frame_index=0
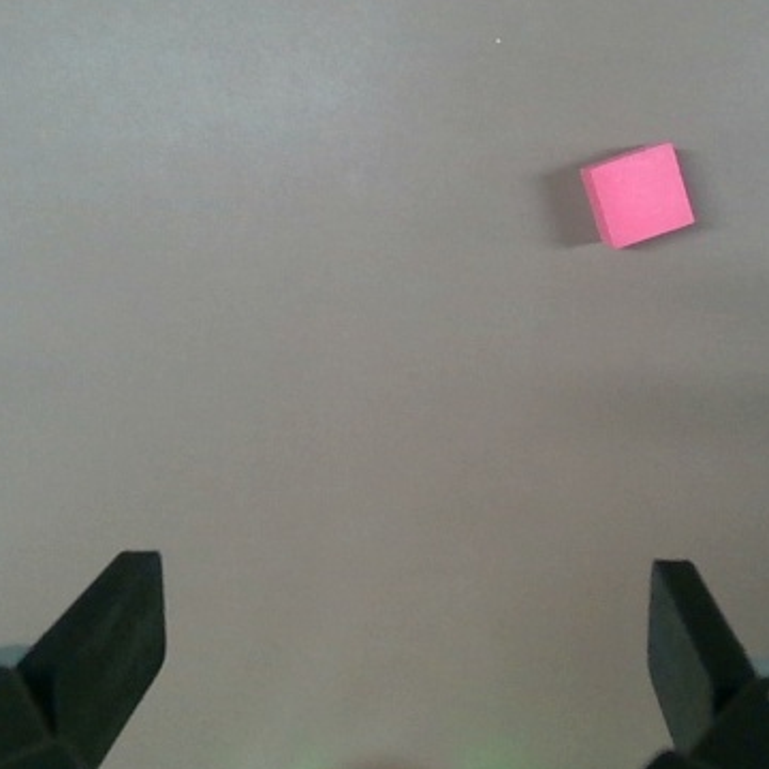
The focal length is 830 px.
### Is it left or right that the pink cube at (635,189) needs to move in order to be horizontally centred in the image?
left

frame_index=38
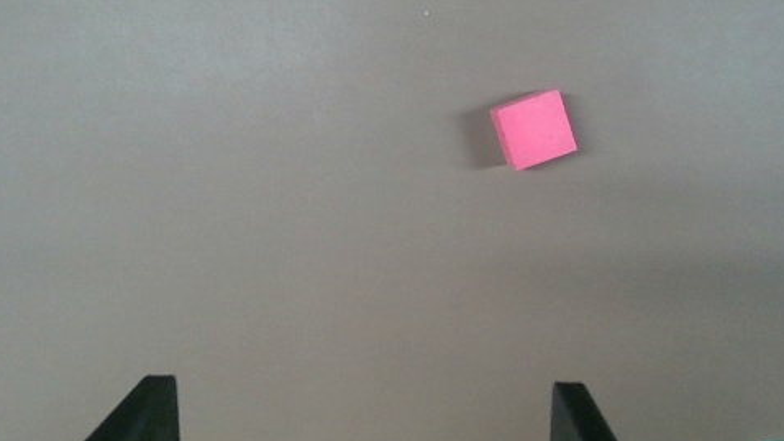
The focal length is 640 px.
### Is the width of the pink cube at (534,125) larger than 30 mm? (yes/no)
yes

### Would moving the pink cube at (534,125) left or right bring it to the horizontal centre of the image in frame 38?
left

